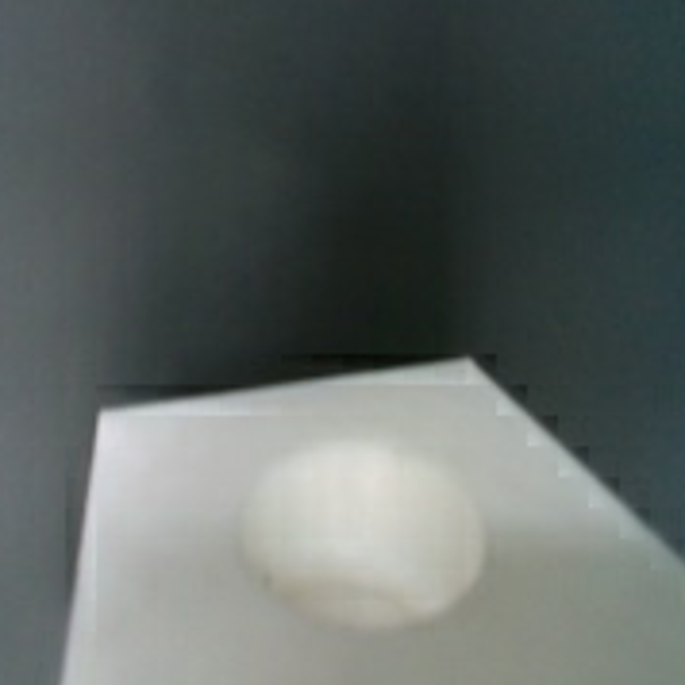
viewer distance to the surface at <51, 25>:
9 cm.
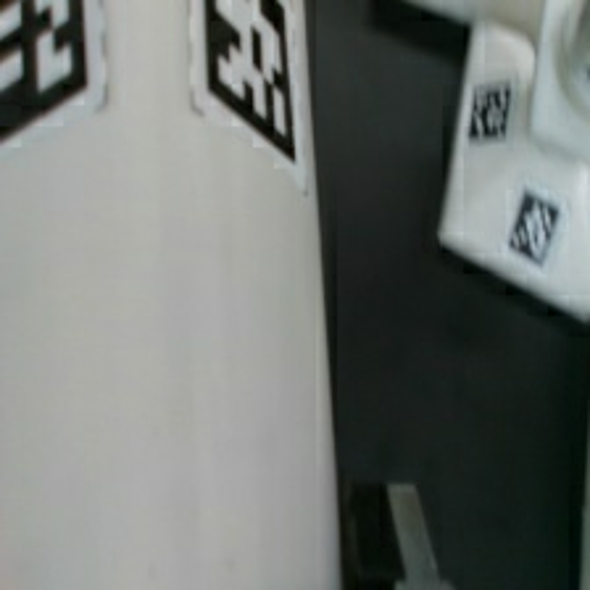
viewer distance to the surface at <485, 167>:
23 cm.
